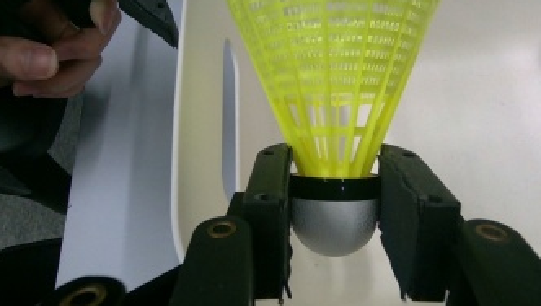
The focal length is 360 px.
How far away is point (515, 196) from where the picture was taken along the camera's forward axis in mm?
218

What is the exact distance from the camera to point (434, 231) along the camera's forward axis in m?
0.069

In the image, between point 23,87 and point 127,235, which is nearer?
point 23,87

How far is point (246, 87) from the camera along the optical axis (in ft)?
0.621

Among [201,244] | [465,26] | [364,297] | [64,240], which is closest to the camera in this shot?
[201,244]

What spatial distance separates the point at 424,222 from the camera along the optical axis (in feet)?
0.226

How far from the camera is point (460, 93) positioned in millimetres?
249

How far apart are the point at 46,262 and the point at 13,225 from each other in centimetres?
76.8

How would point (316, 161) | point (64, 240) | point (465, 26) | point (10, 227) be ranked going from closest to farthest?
point (316, 161), point (465, 26), point (64, 240), point (10, 227)

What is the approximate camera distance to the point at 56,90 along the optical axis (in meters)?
0.237

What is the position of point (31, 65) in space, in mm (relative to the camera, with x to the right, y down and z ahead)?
(-115, -43, 180)

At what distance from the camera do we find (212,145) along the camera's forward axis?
0.440ft

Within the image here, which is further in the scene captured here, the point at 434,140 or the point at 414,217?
the point at 434,140

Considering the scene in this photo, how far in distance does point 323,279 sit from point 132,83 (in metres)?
0.223

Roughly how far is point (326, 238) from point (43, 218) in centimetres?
118.3

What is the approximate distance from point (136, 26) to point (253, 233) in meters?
0.315

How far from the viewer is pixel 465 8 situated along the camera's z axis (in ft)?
0.743

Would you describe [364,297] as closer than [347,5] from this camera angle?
No

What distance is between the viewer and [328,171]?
92 millimetres

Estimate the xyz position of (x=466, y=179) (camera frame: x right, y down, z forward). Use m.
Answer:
(0.132, 0.018, 0.228)

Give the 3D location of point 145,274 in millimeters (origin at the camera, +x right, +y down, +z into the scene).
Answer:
(-85, 83, 252)
